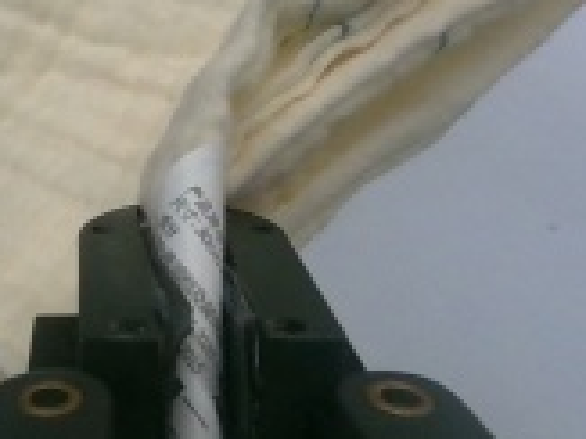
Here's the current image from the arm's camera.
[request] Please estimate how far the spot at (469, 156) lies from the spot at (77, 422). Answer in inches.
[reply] 11.9 inches
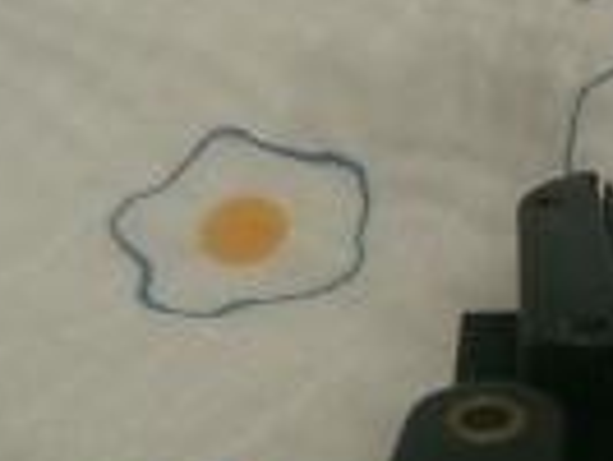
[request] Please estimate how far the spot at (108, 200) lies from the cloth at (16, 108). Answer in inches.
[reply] 0.8 inches
